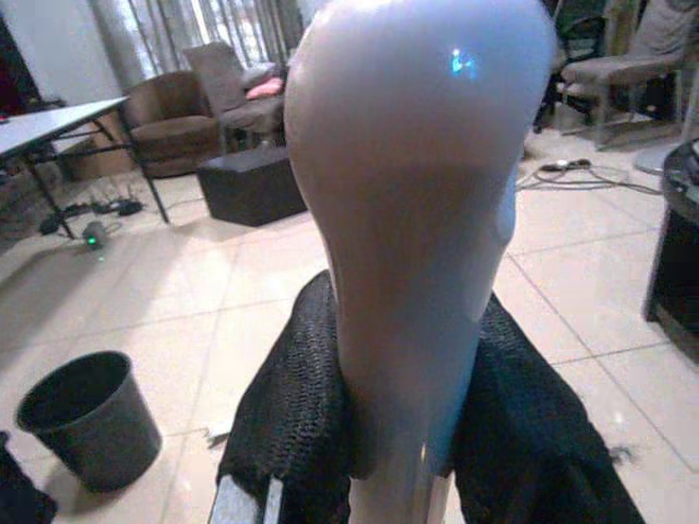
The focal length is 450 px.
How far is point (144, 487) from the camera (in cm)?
97.4
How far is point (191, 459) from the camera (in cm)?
101.8
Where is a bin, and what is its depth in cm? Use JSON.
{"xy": [89, 419], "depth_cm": 87.0}
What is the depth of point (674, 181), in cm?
101.8
